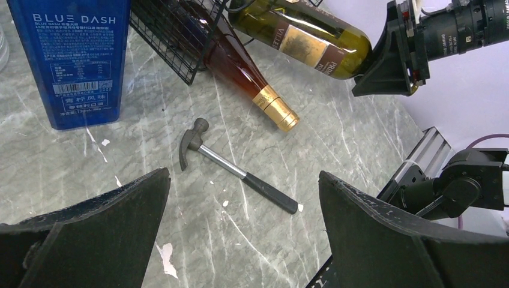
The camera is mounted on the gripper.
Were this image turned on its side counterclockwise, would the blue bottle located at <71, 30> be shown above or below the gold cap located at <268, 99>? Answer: Below
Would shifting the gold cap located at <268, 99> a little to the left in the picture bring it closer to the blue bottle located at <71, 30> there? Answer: Yes
